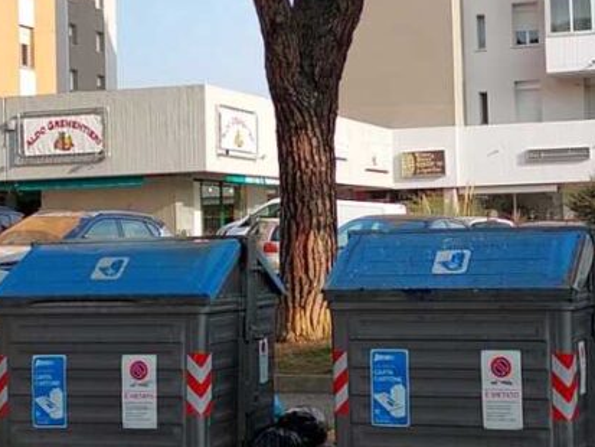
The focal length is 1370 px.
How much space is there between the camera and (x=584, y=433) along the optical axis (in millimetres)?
7774

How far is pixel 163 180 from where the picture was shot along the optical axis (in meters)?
33.5

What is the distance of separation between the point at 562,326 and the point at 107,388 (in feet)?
8.94

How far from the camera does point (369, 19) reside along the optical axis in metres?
49.6

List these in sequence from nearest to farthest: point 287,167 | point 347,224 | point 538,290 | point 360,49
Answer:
point 538,290 → point 287,167 → point 347,224 → point 360,49

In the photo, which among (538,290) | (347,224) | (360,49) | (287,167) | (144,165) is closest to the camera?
(538,290)

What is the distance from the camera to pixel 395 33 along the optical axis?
49.2 m

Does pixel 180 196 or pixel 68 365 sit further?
pixel 180 196

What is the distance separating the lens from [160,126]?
32.5 metres

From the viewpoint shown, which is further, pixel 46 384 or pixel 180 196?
pixel 180 196

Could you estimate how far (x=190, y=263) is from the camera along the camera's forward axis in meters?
8.30

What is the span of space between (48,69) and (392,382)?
1561 inches

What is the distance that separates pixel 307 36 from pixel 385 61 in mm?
36546

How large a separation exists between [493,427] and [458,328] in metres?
0.57

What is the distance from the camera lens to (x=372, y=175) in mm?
44726

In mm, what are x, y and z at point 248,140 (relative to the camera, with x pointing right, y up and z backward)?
(-1225, 2099, -34676)

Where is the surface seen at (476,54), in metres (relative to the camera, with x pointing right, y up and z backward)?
(6.44, 6.09, -48.81)

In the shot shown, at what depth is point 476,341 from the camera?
298 inches

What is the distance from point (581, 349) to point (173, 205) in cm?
2623

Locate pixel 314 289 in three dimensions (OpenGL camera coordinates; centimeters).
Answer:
(17, -62, -1308)

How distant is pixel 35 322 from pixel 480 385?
2.72 m

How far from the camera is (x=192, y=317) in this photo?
8060 mm

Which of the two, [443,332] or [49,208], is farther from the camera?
[49,208]
